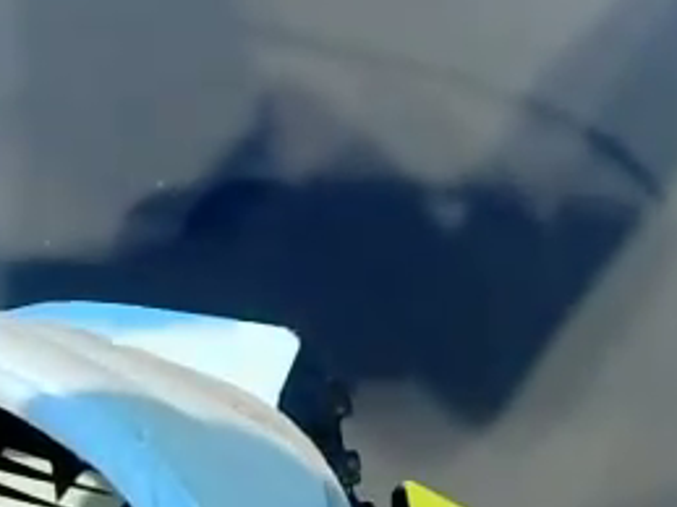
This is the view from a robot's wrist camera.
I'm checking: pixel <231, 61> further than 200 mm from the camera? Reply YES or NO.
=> YES
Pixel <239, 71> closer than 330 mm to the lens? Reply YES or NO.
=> YES
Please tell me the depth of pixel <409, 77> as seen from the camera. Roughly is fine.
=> Around 268 mm.
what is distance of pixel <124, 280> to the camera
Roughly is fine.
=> The depth is 245 mm.
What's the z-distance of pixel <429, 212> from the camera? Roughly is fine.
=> 268 mm, roughly.
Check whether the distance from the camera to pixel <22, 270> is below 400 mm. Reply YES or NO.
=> YES
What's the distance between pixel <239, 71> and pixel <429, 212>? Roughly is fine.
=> Close to 116 mm.
